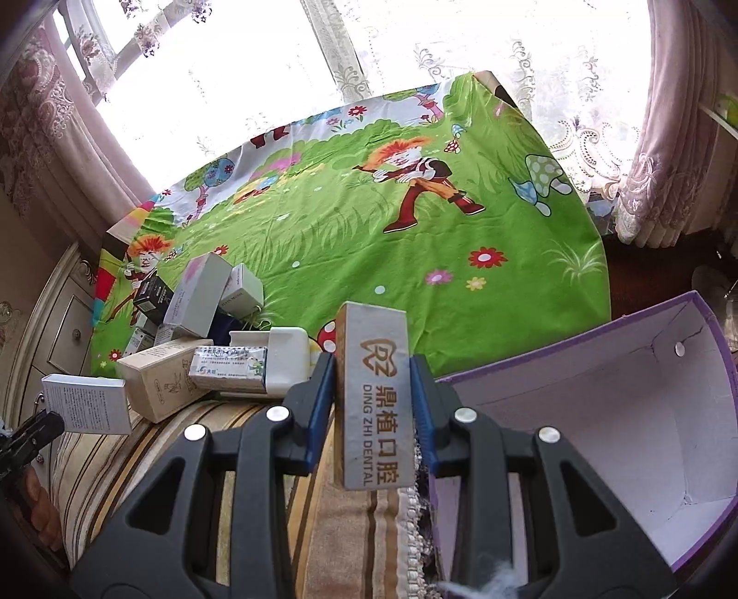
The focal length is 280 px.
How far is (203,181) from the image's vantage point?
0.640 meters

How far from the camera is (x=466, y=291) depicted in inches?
9.51

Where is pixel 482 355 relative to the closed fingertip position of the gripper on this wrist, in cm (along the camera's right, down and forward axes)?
(8.2, 1.7, 7.3)

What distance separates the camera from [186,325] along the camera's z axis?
0.237m

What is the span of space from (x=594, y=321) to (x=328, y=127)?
0.628 m

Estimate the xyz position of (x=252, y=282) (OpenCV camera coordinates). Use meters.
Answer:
(-0.136, -0.004, 0.301)

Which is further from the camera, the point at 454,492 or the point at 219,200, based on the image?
the point at 219,200

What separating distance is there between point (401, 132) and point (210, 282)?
0.432m

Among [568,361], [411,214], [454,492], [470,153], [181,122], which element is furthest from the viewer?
[181,122]

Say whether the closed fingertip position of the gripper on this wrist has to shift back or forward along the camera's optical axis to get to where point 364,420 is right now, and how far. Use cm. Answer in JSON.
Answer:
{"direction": "back", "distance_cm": 3.1}

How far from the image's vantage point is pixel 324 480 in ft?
0.439

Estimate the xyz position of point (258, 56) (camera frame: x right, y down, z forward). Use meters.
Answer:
(-0.278, -0.558, 0.475)

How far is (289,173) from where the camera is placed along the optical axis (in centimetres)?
53.0

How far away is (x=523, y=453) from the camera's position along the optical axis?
0.062 m

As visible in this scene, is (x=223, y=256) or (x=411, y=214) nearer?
(x=411, y=214)

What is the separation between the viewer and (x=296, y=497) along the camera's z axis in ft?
0.392

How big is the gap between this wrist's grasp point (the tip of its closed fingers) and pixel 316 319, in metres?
0.153

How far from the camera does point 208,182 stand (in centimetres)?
63.7

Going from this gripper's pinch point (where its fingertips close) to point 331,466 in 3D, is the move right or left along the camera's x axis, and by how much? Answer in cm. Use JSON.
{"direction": "left", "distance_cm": 2.6}

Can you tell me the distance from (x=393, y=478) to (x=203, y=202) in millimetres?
747

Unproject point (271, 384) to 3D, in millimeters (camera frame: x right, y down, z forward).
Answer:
(-82, 79, 209)

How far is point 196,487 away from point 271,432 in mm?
28

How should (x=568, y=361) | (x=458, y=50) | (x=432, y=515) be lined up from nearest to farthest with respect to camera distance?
1. (x=432, y=515)
2. (x=568, y=361)
3. (x=458, y=50)

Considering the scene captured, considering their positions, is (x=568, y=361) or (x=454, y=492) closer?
(x=454, y=492)

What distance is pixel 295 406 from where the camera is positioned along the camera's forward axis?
0.083m

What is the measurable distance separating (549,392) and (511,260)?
132 millimetres

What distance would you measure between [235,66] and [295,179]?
1.273 ft
